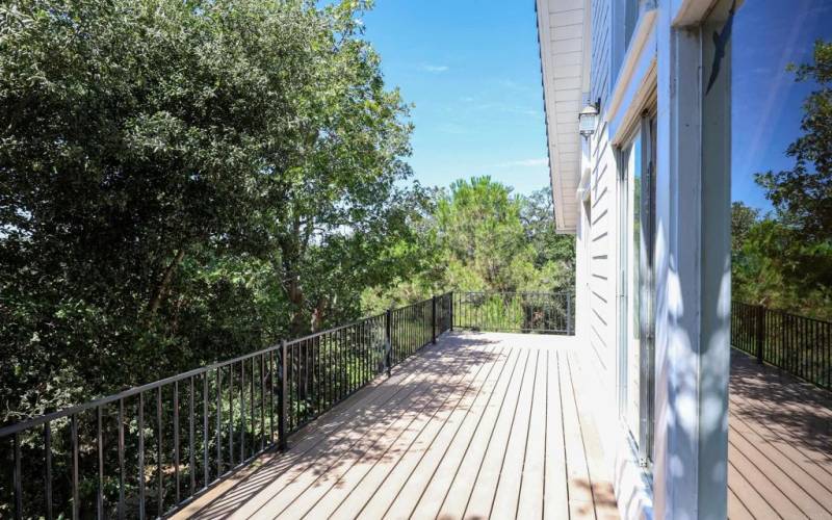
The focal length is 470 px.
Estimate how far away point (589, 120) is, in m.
4.34
